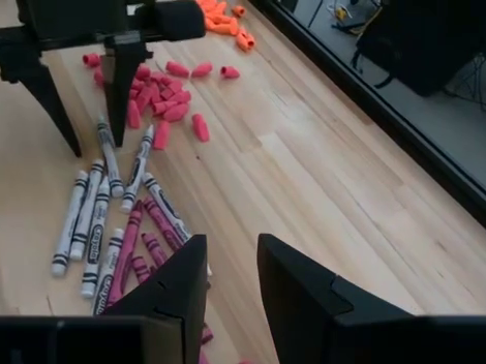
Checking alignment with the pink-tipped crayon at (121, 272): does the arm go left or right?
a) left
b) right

a

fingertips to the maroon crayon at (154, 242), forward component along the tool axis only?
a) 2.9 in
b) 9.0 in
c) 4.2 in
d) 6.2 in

c

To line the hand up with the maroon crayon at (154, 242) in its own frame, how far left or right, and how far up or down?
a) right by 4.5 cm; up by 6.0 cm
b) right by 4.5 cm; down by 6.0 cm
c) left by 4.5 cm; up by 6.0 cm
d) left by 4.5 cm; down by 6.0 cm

d

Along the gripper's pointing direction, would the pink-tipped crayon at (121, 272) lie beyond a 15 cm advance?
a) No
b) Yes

a

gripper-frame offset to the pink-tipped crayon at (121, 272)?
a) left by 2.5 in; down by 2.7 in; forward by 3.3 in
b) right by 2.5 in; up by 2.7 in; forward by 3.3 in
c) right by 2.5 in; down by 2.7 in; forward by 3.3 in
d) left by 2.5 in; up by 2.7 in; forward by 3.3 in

a

